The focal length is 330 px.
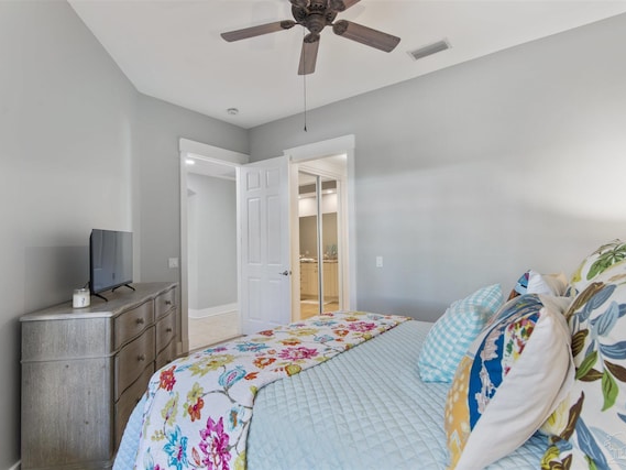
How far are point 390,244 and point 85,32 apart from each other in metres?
3.07

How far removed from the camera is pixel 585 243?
7.94 ft

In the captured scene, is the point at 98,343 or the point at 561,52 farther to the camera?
the point at 561,52

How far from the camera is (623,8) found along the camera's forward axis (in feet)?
7.39

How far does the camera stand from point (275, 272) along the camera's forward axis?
409 cm

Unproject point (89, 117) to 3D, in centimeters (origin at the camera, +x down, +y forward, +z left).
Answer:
(-89, 249, 170)

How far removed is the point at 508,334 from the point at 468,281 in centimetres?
224

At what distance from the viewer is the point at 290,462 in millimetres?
982

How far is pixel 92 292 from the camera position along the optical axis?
2.05 meters

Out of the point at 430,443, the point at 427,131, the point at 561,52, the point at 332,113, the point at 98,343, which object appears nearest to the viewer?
the point at 430,443

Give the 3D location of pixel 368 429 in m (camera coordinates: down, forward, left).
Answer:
(0.57, 0.96, -0.16)

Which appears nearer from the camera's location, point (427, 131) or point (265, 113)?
point (427, 131)

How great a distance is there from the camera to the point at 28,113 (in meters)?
1.86

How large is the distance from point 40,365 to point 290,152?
316cm

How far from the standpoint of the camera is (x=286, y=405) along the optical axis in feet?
3.61

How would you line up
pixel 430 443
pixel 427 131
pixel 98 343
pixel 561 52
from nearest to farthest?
pixel 430 443
pixel 98 343
pixel 561 52
pixel 427 131

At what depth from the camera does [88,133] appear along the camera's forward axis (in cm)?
247

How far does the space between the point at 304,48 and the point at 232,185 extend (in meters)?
4.42

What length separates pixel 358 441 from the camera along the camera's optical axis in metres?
0.93

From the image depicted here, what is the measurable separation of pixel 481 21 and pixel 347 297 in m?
4.09

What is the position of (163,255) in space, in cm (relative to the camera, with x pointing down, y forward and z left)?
(23, 364, 166)

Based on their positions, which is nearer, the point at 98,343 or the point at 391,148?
the point at 98,343

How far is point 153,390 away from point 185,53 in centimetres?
260
